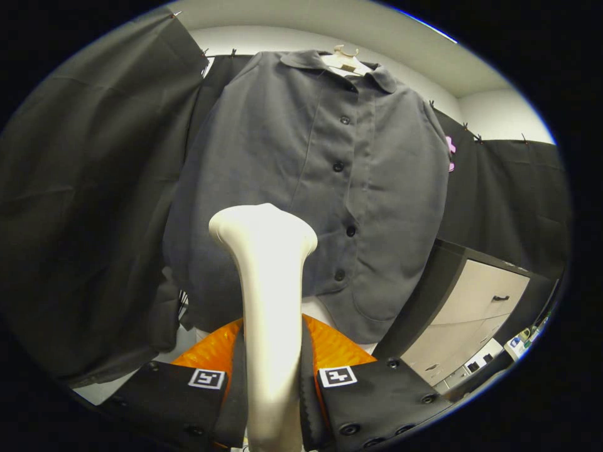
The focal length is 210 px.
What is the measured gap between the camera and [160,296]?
31.03 inches

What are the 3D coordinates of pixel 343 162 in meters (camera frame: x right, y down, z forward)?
(0.065, -0.110, 0.294)

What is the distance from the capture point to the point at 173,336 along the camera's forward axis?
816 mm

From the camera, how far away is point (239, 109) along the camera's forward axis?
0.820ft

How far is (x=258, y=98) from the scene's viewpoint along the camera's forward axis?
0.855 ft

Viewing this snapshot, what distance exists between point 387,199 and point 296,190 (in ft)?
0.484

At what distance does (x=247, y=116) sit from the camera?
0.842 ft

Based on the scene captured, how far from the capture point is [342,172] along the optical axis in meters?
0.295

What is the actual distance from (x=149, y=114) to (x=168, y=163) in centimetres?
29.2

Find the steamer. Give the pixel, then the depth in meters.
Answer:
[267,294], 0.113 meters

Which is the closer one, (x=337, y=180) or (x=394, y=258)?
(x=337, y=180)

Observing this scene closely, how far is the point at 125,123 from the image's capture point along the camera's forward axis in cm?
43.0

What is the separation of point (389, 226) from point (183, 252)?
0.333 m

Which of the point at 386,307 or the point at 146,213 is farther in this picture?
the point at 146,213

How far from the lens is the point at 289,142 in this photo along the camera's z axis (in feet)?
0.920

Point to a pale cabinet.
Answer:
(470, 314)

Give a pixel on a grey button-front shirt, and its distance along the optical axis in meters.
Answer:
(320,181), 0.291 meters

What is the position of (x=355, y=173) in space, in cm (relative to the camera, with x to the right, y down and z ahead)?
(8.3, -9.1, 29.9)

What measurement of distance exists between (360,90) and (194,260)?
0.443m

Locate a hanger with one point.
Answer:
(345, 61)

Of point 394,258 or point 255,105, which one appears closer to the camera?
point 255,105
